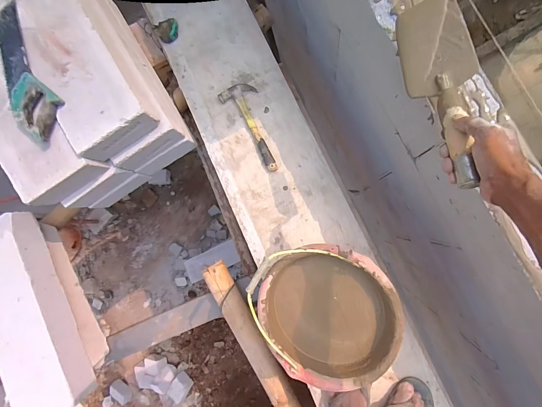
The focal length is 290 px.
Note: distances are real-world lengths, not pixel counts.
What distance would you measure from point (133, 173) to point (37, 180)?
0.235 m

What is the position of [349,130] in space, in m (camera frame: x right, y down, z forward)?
(0.319, -0.295, 1.183)

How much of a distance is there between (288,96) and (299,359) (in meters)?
0.655

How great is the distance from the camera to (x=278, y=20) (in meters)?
1.255

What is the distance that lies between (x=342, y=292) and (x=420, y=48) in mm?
475

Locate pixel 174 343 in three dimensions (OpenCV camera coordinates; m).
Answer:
(-0.778, 1.125, 2.344)

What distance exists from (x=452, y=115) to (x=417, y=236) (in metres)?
0.650

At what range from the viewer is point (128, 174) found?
878 mm

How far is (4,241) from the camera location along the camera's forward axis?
0.823 metres

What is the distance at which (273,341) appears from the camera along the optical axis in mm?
590

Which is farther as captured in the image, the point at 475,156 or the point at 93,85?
the point at 93,85

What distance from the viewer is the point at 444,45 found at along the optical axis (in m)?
0.424

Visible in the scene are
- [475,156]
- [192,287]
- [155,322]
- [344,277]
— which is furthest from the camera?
[192,287]

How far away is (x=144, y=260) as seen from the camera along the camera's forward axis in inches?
101.49

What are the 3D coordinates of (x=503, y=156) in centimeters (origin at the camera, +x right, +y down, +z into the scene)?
(25.0, -5.0, 31.4)

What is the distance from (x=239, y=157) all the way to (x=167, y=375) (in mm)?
2143

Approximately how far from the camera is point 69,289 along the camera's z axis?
3.070ft

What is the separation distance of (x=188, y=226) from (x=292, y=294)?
206.4cm

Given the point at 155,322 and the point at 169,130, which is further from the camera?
the point at 155,322

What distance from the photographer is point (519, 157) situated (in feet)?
1.016

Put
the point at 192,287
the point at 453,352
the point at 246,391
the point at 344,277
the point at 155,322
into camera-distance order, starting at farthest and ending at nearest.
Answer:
the point at 192,287
the point at 246,391
the point at 453,352
the point at 155,322
the point at 344,277

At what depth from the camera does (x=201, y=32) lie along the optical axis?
86.9cm

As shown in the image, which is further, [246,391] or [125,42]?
[246,391]
